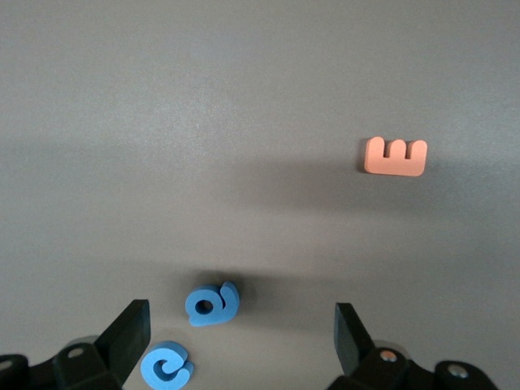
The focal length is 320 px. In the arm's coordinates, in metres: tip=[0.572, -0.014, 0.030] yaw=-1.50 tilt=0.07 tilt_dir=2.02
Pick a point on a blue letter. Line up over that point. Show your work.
Blue letter: pixel (211, 302)
Spot straight below the gripper: (249, 290)
Gap right in the picture ≈ -0.022 m
Gap up in the picture ≈ -0.005 m
Picture right, in the arm's axes = (cos(yaw), sin(yaw)) = (cos(-1.50), sin(-1.50)) = (0.071, -0.997)
Picture up, in the arm's axes = (-sin(yaw), cos(yaw)) = (0.997, 0.071)
Move = gap right · picture right + gap up · picture up = -0.022 · (0.071, -0.997) + (-0.005) · (0.997, 0.071) = (-0.007, 0.022) m
New position = tip + move = (0.572, -0.014) + (-0.007, 0.022) = (0.565, 0.008) m
Length of the move = √((-0.007)² + 0.022²) = 0.023 m
Lined up before moving (within 0.02 m)? 0.023 ≥ 0.02, so no
